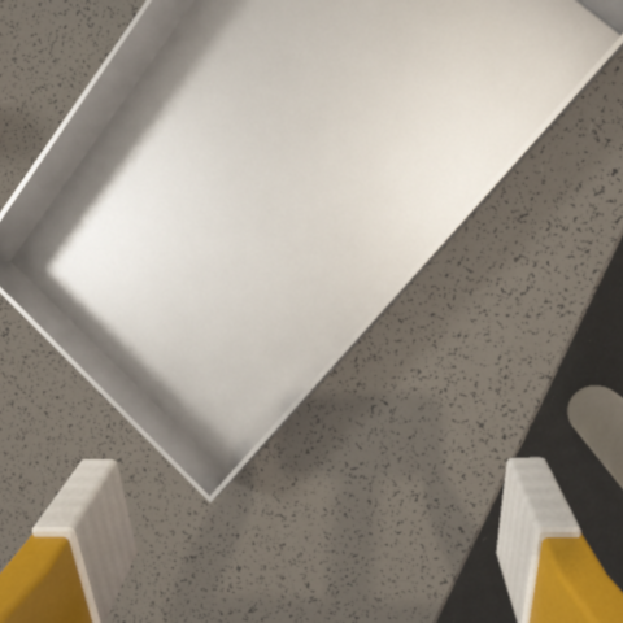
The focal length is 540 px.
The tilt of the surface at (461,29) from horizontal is 0°.
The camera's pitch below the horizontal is 75°.
